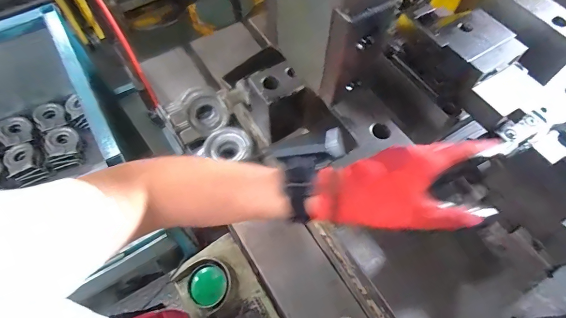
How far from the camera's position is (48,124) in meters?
1.135

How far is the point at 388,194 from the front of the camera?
28.9 centimetres

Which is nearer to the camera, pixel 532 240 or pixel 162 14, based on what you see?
pixel 532 240

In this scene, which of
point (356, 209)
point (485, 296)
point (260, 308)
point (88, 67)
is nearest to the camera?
point (356, 209)

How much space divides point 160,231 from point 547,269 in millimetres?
936

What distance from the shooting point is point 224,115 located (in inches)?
26.18

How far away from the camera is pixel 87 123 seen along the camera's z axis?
1.130m

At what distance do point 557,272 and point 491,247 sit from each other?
3.48 inches

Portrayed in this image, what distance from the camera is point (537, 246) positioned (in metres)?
0.472

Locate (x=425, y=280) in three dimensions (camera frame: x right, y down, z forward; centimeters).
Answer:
(19.4, 16.5, 45.6)

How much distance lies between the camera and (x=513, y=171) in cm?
49.1

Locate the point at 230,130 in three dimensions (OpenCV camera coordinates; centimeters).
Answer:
(-10.4, -5.6, 65.8)

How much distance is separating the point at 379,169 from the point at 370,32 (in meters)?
0.116

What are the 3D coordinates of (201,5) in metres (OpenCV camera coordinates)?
(-0.613, -1.158, 2.528)

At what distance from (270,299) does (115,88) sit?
989mm

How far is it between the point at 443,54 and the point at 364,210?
0.309m

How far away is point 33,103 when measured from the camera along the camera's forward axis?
1069mm

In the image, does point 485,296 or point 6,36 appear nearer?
point 485,296

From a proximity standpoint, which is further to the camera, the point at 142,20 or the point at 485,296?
the point at 142,20

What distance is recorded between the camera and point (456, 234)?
46.8 centimetres

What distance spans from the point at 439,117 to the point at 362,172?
26.4cm

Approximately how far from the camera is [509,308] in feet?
1.443

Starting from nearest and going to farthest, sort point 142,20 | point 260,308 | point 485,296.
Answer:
point 485,296, point 260,308, point 142,20
